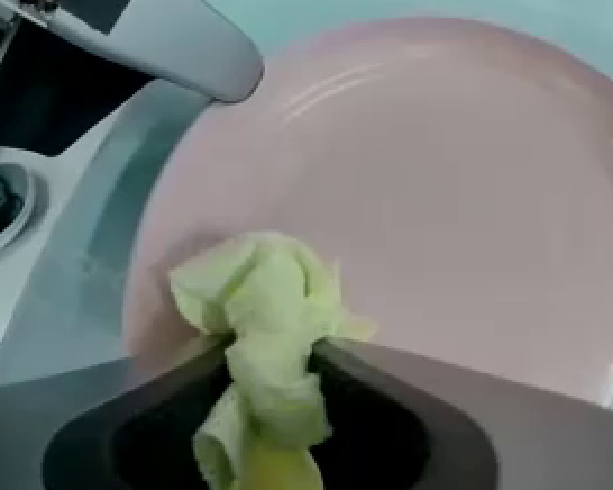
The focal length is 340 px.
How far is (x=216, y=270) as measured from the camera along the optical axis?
113 millimetres

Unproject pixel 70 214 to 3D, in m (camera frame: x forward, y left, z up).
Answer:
(0.140, 0.111, 0.010)

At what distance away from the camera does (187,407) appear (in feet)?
0.255

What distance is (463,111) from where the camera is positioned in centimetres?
15.7

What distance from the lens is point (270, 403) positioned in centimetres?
8.9

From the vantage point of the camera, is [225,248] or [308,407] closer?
[308,407]

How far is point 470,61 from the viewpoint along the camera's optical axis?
0.502 feet

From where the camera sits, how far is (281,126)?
5.52 inches

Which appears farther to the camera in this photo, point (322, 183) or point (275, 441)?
point (322, 183)

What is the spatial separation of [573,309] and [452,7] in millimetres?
212

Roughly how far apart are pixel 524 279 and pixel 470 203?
0.130ft

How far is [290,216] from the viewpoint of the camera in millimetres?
139

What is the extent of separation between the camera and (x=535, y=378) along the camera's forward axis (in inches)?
4.65

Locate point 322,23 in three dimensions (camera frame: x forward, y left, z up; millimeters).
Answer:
(191, -13, 143)

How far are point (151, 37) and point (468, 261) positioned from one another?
0.141 metres

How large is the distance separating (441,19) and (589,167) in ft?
0.357

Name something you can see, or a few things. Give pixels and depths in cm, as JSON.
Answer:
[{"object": "plate", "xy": [501, 237], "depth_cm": 14.0}, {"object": "cloth", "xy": [261, 356], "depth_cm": 9.5}]
